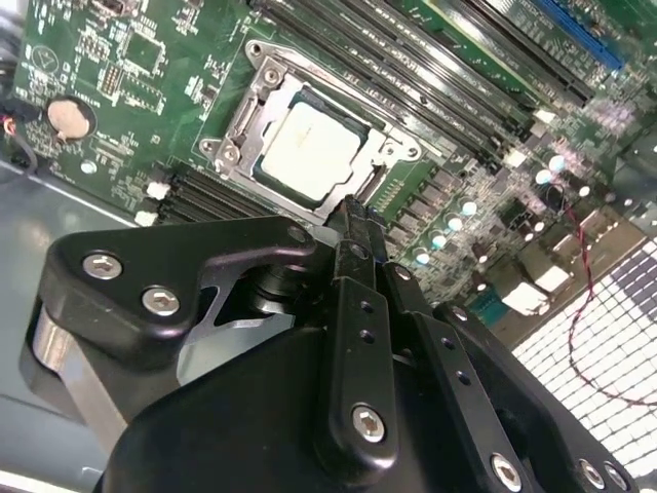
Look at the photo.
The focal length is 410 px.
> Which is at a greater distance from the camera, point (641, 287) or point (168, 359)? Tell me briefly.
Point (641, 287), it's more distant.
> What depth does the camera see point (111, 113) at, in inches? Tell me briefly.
I'd say 8.2 in.
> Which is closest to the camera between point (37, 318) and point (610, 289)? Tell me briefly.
It's point (37, 318).
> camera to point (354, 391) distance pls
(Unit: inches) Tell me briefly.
Estimated at 2.6 in.
